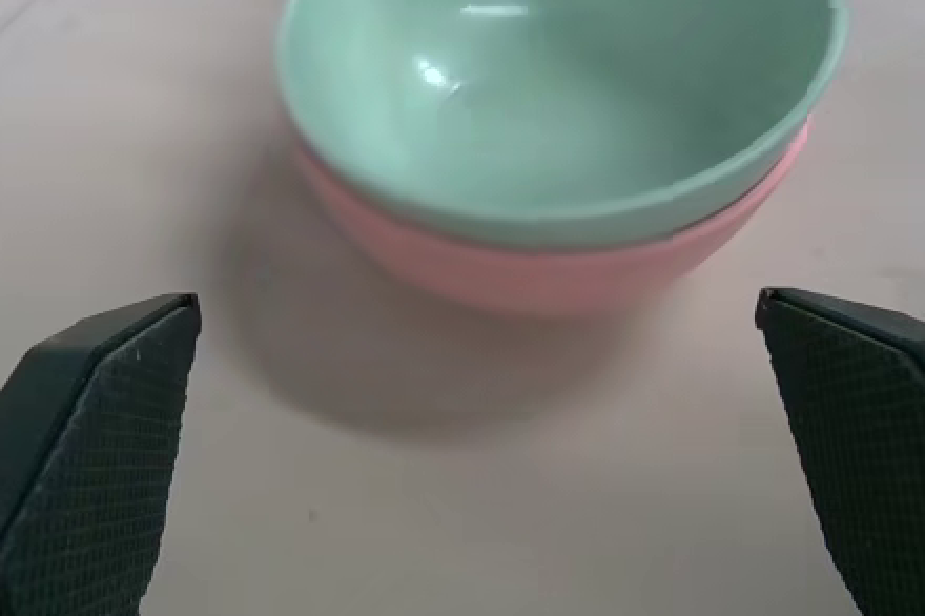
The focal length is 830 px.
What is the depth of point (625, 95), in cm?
25.2
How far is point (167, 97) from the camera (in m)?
0.287
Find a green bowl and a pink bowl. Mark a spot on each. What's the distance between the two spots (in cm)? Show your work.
Green bowl: at (556, 53), depth ~ 26.7 cm
Pink bowl: at (545, 284), depth ~ 18.4 cm
Difference in the image plane ~ 7.3 cm
Depth difference = 26.7 - 18.4 = 8.3 cm
Straight-line distance = sqrt(difference in the image plane**2 + depth difference**2) = sqrt(7.3**2 + 8.3**2) = 11.1 cm
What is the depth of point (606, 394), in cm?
20.1
